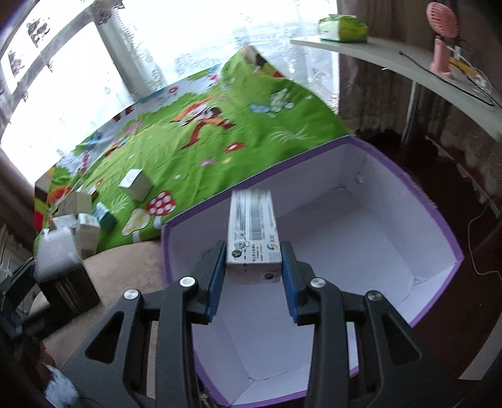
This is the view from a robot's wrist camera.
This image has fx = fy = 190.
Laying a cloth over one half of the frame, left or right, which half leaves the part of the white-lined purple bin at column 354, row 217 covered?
right
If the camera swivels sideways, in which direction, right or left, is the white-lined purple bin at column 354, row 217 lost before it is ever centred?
left
